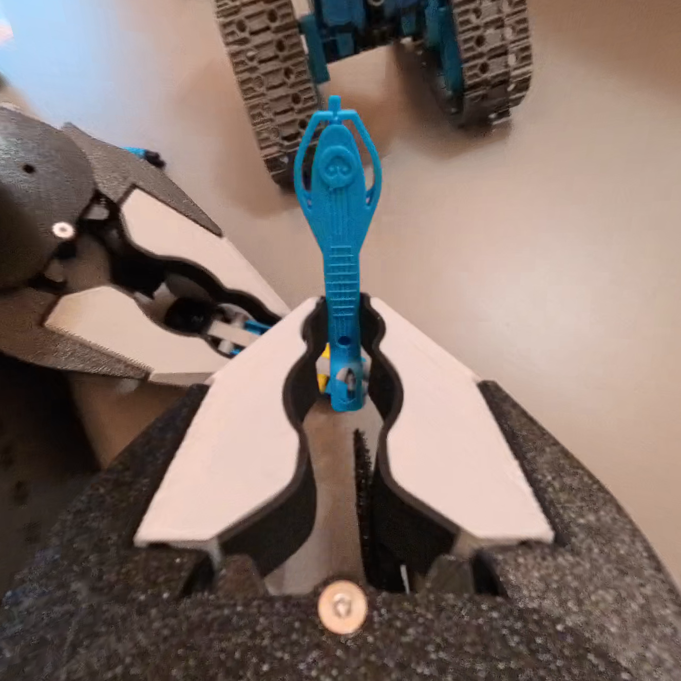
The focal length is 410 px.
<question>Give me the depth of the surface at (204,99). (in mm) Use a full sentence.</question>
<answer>From the viewpoint of this photo, the surface at (204,99) is 313 mm away.</answer>
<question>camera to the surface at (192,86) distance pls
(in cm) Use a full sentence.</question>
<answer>In this image, the depth of the surface at (192,86) is roughly 32.1 cm.</answer>
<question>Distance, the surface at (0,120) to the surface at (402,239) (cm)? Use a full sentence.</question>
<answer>The Euclidean distance from the surface at (0,120) to the surface at (402,239) measures 18.1 cm.</answer>
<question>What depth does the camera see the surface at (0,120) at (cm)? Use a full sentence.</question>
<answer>From the viewpoint of this photo, the surface at (0,120) is 15.4 cm away.</answer>
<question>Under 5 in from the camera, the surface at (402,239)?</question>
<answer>No</answer>
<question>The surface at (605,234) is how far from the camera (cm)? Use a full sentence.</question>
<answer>The surface at (605,234) sits 21.4 cm from the camera.</answer>
